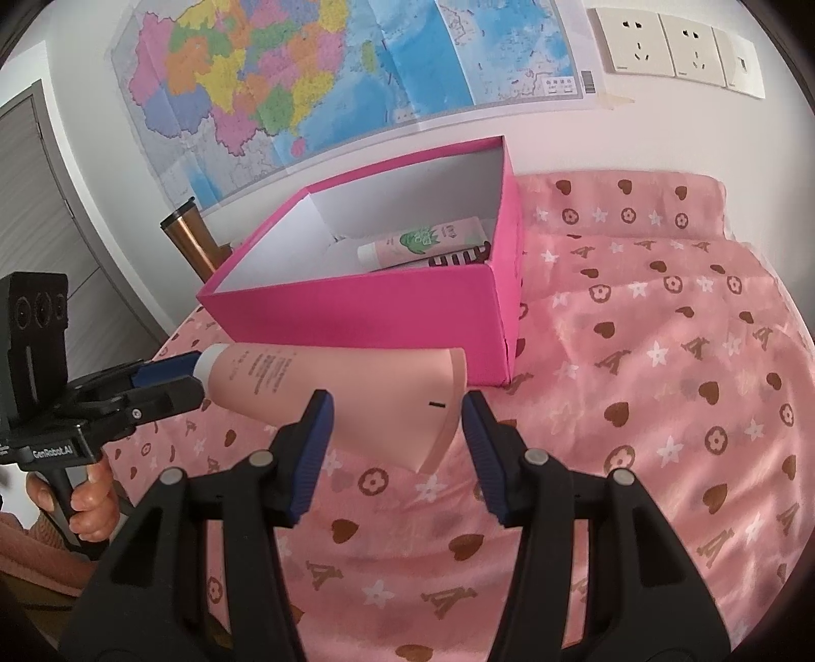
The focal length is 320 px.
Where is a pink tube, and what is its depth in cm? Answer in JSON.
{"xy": [459, 235], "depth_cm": 34.0}
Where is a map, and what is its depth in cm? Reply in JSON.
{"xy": [236, 90], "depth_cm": 36.9}
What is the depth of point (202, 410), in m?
0.305
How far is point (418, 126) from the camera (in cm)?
34.3
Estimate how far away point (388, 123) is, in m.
0.354
